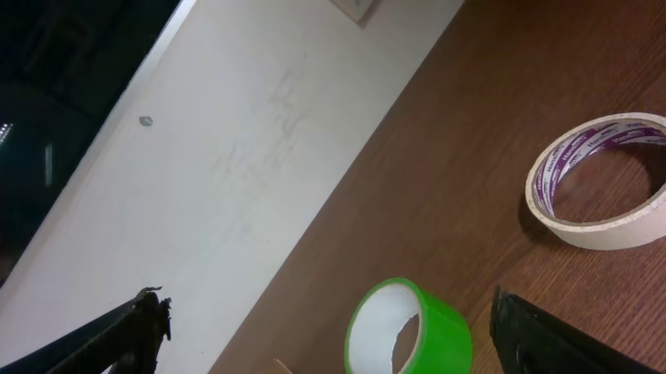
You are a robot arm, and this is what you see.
1. With image x growing to the right, if the target is the green roll near 408,327 and the gripper is at the white roll near 598,177, is the error (target x minus gripper x) positive or negative?
1) positive
2) negative
2
2. Shove the white roll near 598,177 toward the green roll near 408,327: does it go left or right in this picture?
1) left
2) right
1
